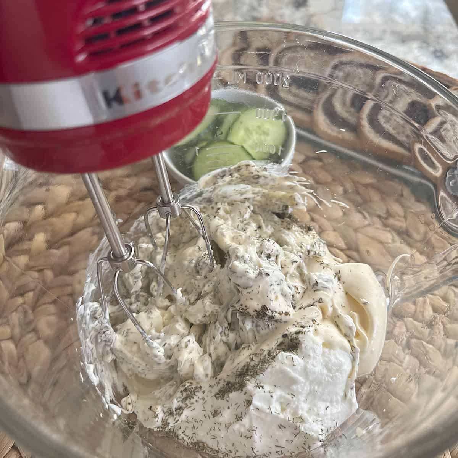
The cucumber slice at (218, 157) length?
Answer: 43 mm.
please estimate depth for the cucumber slice at (218, 157)
Answer: 509 mm.
